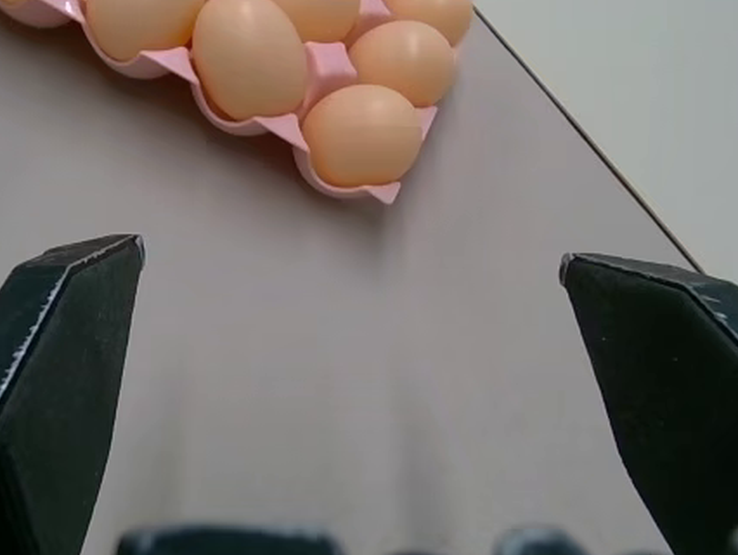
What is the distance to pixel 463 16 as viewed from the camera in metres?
0.294

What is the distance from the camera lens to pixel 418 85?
0.263 metres

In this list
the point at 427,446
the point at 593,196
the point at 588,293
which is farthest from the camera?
the point at 593,196

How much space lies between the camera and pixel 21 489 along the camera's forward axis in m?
0.060

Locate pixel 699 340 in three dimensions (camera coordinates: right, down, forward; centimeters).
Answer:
(3.4, 0.6, 7.5)

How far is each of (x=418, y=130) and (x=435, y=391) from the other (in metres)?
0.090

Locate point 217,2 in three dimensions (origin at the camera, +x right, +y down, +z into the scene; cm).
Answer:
(-5.2, -9.5, 22.6)

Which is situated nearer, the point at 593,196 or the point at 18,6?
the point at 18,6

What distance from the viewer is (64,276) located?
0.231 feet

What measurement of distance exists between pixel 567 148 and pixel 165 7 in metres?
0.198

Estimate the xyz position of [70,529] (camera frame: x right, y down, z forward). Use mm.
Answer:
(-31, 26, 71)

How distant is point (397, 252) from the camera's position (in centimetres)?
25.7

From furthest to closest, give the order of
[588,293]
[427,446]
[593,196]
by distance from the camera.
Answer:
[593,196] → [427,446] → [588,293]

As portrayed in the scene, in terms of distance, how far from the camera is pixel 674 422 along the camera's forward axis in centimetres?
8.0

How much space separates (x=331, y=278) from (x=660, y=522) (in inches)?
6.46

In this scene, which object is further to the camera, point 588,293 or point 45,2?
point 45,2

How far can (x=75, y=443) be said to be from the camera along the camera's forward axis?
0.072 m

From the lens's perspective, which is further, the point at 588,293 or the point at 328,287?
the point at 328,287

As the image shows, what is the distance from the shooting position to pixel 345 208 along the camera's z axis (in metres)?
0.260

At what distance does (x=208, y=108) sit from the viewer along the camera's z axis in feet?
0.770

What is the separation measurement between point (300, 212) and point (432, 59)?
8.0 centimetres
